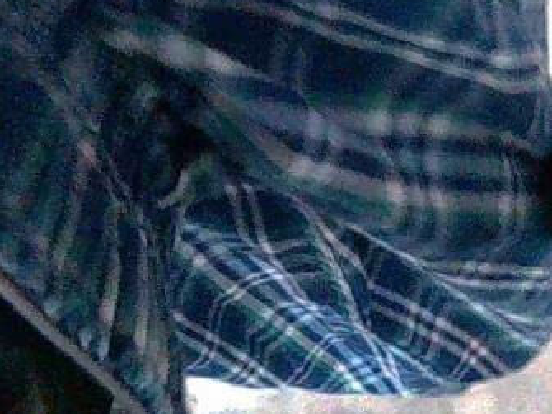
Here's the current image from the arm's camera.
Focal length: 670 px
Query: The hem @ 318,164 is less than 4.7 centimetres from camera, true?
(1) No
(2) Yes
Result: (1) No
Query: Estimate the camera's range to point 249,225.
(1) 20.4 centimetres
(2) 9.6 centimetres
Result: (2) 9.6 centimetres
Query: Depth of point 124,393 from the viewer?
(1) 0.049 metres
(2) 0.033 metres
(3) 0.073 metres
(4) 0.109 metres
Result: (3) 0.073 metres
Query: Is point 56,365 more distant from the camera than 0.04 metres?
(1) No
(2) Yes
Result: (2) Yes
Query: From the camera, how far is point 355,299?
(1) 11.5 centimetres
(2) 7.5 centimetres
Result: (1) 11.5 centimetres
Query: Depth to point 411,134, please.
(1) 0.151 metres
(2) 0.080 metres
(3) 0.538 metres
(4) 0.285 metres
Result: (2) 0.080 metres
